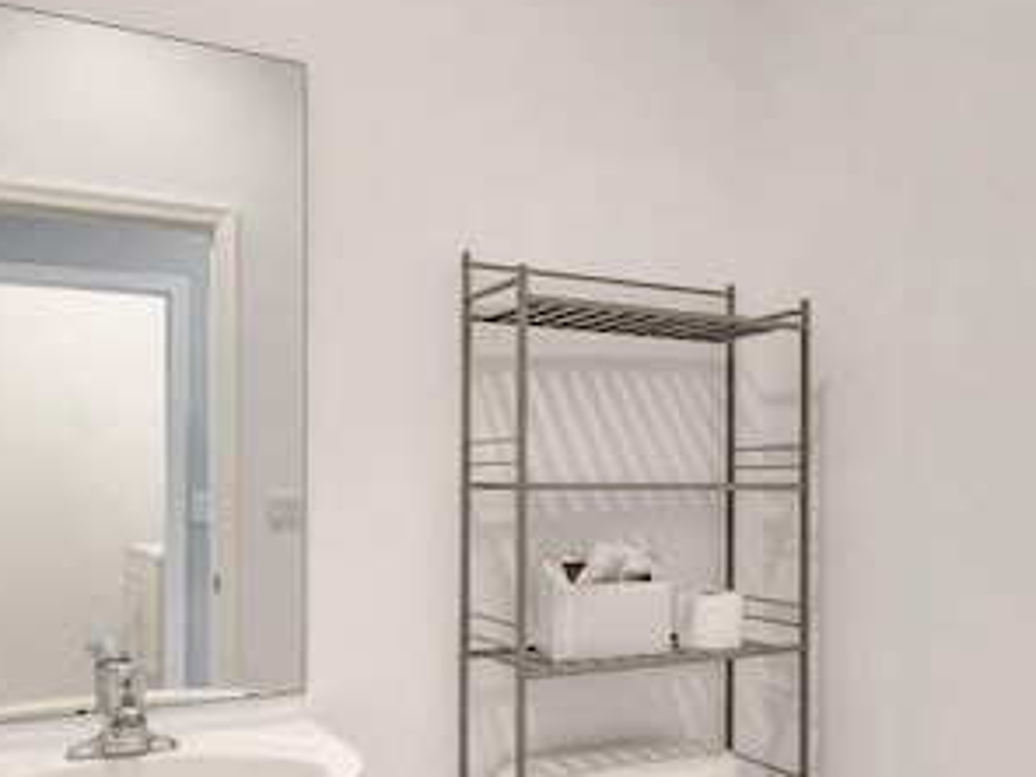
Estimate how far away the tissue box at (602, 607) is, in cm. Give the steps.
Edges: (532, 613), (673, 612)
Real span ≈ 23.8 cm
Apparent span = √((673 - 532)² + (613 - 612)²) = 141 px
Focal length ≈ 1030 px
Distance from the camera = focal length · real span / apparent span = 1030 · 23.8 / 141 = 173.9 cm
